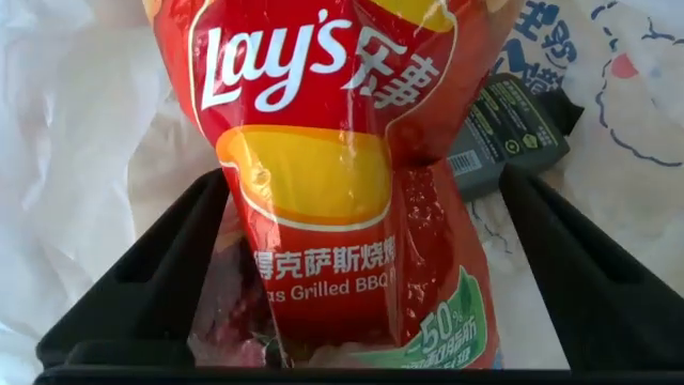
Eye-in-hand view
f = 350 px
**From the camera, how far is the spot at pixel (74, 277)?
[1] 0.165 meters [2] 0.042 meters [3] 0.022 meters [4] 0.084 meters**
[1]

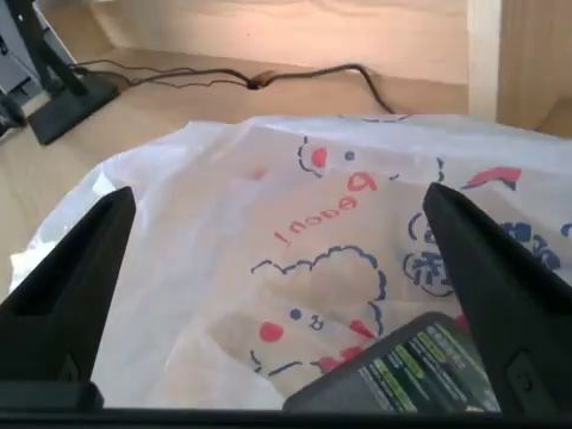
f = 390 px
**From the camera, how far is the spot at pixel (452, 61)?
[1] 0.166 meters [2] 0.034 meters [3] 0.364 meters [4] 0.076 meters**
[3]

